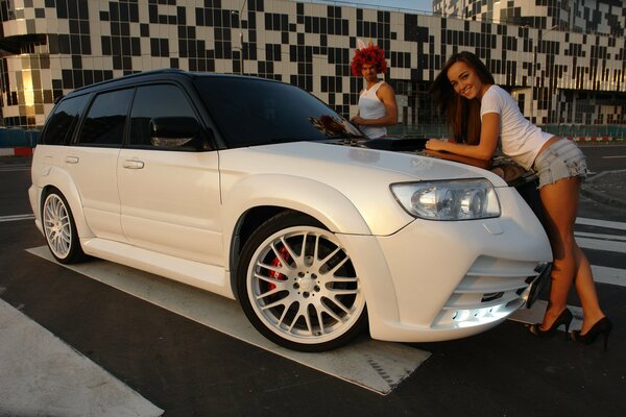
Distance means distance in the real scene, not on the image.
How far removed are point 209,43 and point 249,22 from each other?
14.3 feet

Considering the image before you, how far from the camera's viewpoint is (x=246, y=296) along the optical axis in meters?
2.85

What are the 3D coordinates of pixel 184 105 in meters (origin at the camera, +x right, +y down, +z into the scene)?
(-0.85, -0.68, 3.29)

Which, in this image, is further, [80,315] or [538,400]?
[80,315]

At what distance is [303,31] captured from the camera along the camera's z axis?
47.9 metres

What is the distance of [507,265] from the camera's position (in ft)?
7.90

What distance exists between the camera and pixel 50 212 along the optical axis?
4.63 meters

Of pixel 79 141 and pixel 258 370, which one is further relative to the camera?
pixel 79 141

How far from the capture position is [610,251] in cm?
503

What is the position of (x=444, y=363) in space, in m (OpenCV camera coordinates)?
(0.69, 0.81, 2.60)

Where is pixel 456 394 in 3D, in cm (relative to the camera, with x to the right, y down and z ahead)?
(66, 86, 231)

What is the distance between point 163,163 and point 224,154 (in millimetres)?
542

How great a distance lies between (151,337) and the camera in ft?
9.72

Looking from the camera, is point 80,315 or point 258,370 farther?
point 80,315

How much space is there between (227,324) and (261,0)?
47552mm

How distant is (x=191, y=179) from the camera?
3.08 m

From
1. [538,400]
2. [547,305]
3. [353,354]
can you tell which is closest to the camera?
[538,400]

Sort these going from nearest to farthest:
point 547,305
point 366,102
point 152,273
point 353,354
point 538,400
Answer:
1. point 538,400
2. point 353,354
3. point 547,305
4. point 152,273
5. point 366,102

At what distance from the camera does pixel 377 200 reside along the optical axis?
93.0 inches

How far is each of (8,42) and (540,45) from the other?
55.5m

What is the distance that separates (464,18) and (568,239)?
6318 cm

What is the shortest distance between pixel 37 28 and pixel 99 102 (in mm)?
43524

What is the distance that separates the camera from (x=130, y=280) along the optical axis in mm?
4008
